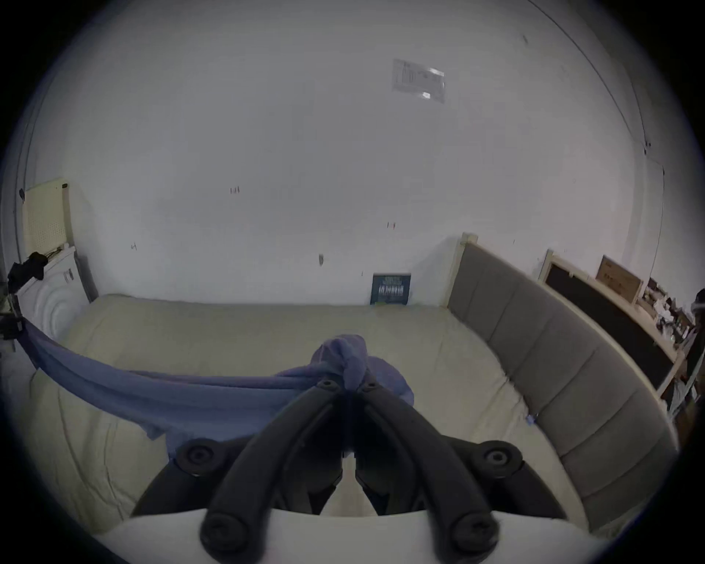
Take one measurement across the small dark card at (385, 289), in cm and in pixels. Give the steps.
Real size: about 17.7 cm
Edges: (371, 289), (409, 289)
Apparent size = 409 - 371 = 38 px
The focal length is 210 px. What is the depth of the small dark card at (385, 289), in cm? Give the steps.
Depth = focal length * real size / apparent size = 210 * 17.7 / 38 = 97.8 cm
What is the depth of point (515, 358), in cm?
46.8
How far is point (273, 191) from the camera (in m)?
0.678
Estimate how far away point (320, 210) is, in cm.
73.7
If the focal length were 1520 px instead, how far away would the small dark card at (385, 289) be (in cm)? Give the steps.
Depth = focal length * real size / apparent size = 1520 * 17.7 / 38 = 708.0 cm
